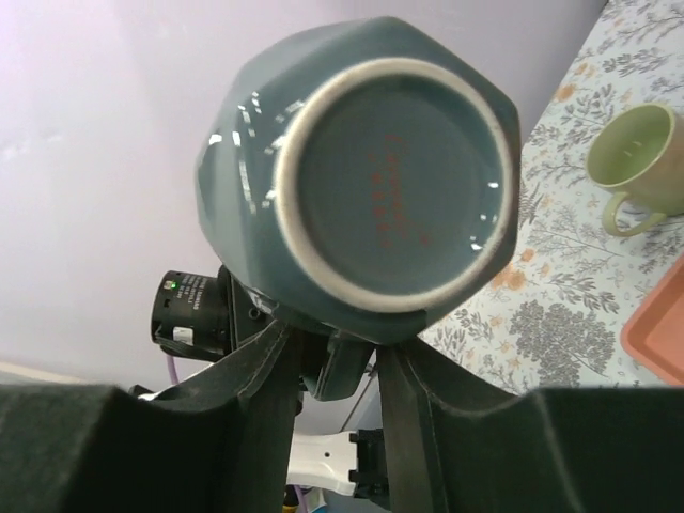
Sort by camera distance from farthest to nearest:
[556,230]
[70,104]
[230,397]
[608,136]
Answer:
[70,104]
[556,230]
[608,136]
[230,397]

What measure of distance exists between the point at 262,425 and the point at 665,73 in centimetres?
63.3

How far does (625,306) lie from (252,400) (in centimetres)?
48.2

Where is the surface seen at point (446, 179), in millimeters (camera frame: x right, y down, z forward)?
(19, -15, 77)

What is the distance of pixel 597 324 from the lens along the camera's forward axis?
0.458 metres

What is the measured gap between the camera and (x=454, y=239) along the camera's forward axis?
79 mm

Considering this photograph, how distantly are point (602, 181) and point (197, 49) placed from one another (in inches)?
22.02

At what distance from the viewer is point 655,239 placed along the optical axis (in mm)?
433

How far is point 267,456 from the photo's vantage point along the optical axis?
0.081 metres

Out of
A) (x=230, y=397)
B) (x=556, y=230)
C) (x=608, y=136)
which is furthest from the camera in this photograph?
(x=556, y=230)

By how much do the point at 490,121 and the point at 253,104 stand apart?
0.041 meters

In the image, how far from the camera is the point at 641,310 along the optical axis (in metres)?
0.381

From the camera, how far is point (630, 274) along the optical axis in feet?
1.459

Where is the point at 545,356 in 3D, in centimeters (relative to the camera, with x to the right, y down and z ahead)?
(24.6, 11.5, 50.5)

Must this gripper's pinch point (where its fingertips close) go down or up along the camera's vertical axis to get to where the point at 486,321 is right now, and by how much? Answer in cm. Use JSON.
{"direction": "down", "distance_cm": 7.0}

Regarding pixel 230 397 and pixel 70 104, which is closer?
pixel 230 397

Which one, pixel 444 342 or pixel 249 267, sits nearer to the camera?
pixel 249 267

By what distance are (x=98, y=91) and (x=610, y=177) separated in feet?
2.219

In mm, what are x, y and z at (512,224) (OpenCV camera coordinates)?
(32, -7, 79)

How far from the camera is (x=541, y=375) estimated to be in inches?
19.67

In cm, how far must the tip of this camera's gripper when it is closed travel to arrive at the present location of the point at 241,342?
10.9

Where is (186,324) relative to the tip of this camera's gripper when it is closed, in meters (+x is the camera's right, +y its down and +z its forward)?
(-0.109, 0.026, 0.148)

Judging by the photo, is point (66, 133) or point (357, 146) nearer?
point (357, 146)

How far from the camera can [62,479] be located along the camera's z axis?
0.030 metres

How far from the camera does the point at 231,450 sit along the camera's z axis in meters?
0.056

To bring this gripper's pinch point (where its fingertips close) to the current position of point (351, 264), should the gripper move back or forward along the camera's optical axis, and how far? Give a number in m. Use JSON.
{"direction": "back", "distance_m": 0.073}

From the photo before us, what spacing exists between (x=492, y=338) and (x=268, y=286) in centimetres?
58.1
